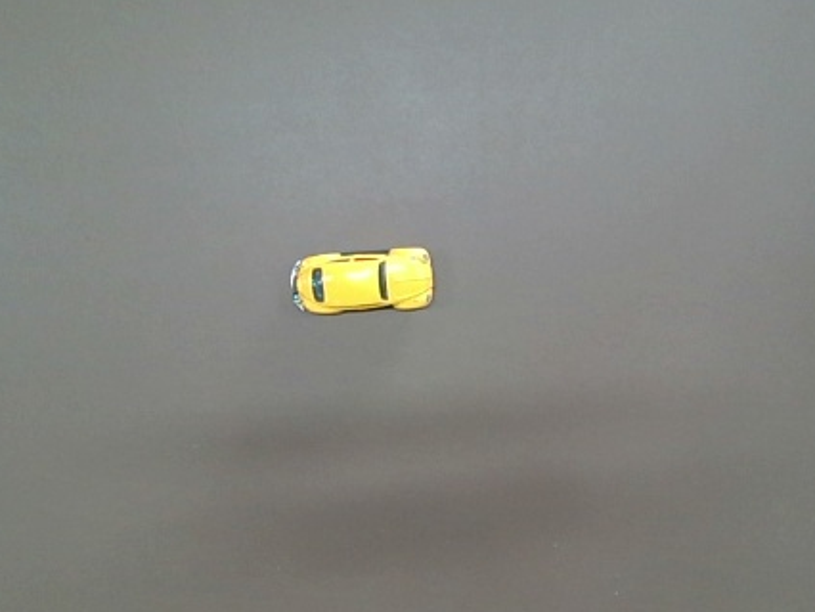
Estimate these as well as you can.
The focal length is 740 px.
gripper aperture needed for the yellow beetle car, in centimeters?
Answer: 4.6
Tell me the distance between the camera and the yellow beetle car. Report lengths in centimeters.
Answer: 56.6
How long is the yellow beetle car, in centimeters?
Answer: 11.0
